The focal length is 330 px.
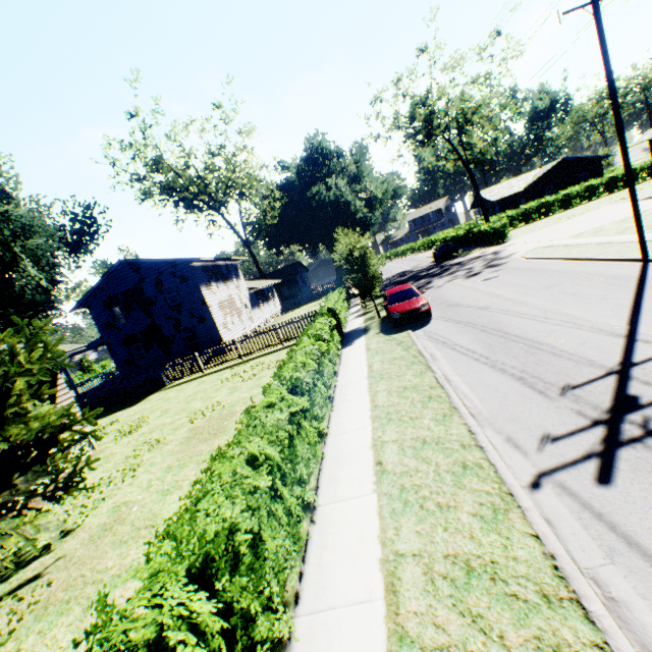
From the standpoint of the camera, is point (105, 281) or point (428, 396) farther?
point (105, 281)

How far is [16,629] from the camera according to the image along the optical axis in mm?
5680

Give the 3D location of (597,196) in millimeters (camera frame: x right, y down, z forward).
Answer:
(34926, -16709, 41938)

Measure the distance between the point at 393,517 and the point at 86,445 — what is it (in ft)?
51.1

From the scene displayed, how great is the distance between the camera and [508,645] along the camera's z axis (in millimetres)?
3018

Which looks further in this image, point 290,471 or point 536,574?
point 290,471

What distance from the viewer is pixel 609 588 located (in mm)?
3250

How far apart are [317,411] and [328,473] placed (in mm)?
1913

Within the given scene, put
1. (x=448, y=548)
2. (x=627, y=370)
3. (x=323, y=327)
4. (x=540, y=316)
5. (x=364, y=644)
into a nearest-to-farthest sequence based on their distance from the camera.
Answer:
(x=364, y=644) < (x=448, y=548) < (x=627, y=370) < (x=540, y=316) < (x=323, y=327)

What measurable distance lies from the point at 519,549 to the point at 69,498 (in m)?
12.7

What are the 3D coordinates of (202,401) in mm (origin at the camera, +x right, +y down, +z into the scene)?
(-6063, 3718, 15969)

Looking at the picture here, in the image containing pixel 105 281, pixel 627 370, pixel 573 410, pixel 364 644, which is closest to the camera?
pixel 364 644

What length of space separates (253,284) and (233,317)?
10.4 meters

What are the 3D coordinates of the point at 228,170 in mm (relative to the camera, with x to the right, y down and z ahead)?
(-13271, -21192, 44469)

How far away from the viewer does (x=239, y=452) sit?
5324mm

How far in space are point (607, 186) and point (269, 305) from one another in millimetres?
45883

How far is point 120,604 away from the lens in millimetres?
5355

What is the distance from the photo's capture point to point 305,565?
4.66m

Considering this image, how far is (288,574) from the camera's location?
462cm

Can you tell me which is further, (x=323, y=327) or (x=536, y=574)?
(x=323, y=327)

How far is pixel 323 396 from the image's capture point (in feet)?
29.5

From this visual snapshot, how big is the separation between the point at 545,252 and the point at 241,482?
2260cm

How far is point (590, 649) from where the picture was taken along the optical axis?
9.18 ft
